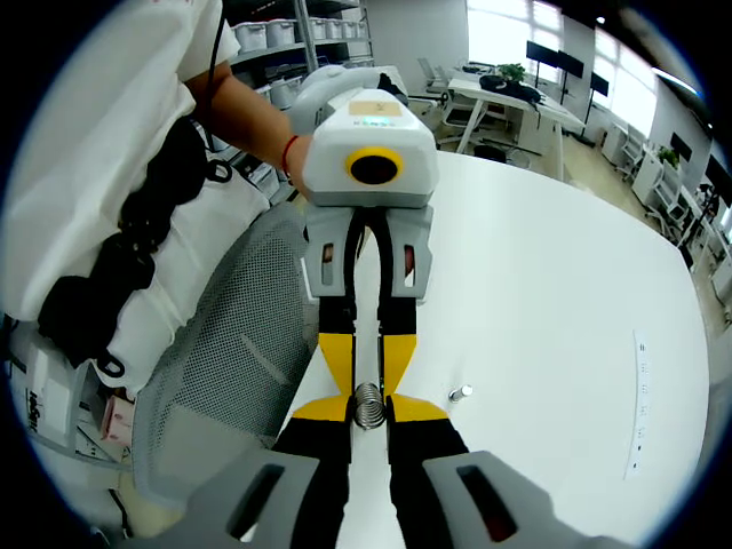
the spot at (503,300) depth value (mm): 335
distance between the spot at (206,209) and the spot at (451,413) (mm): 358
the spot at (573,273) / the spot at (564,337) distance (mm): 146
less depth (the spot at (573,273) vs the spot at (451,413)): spot at (451,413)
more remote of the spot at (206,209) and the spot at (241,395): spot at (241,395)
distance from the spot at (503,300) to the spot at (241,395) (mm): 410
